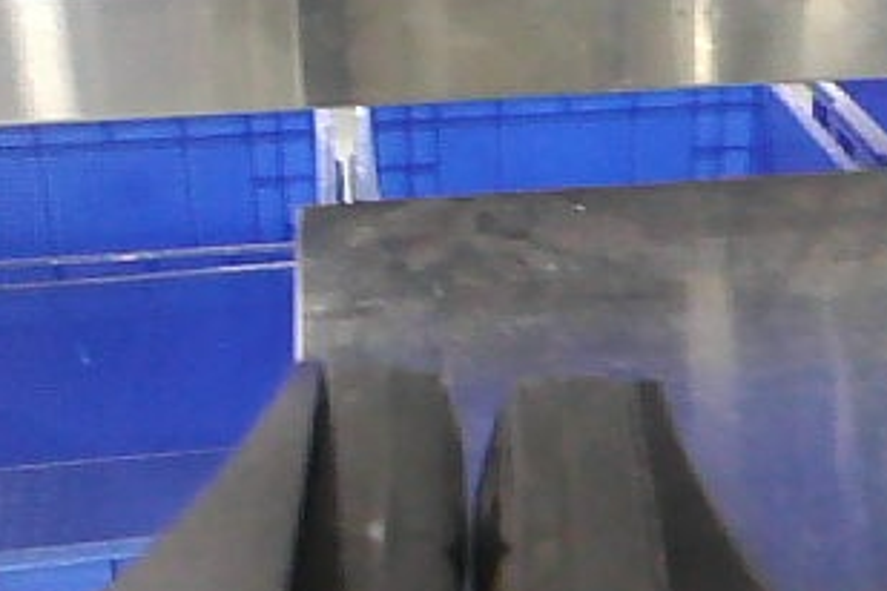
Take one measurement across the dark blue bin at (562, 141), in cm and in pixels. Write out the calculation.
Actual size ≈ 41.8 cm
Edges: (373, 153), (812, 127)
Size in the image = sqrt((812 - 373)^2 + (153 - 127)^2) = 440 px
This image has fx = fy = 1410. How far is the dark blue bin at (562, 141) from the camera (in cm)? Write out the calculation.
Depth = focal length * actual size / size in the image = 1410 * 41.8 / 440 = 133.9 cm
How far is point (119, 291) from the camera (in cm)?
111.6
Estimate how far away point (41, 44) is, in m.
0.579
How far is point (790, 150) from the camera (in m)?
1.204
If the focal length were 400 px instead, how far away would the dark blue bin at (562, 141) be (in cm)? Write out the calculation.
Depth = focal length * actual size / size in the image = 400 * 41.8 / 440 = 38.0 cm
